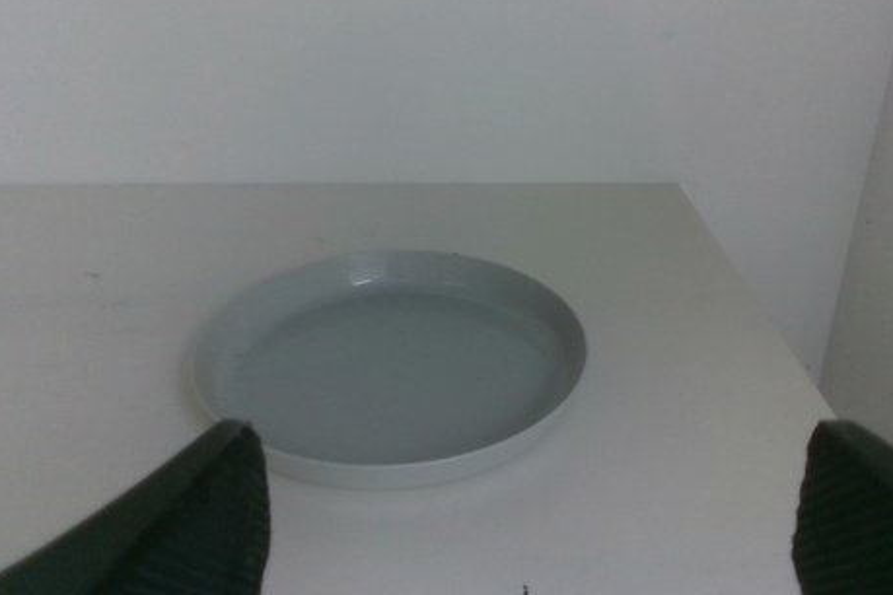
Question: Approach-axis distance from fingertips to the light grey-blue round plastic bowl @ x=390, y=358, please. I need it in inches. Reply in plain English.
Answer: Depth-wise, along the approach, the light grey-blue round plastic bowl @ x=390, y=358 lies in front of the fingers by 11.5 in.

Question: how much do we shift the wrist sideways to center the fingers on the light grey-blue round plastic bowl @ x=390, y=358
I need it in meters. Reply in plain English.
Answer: Centering the tool tip on the light grey-blue round plastic bowl @ x=390, y=358 calls for a sideways translation of 0.057 m to the left.

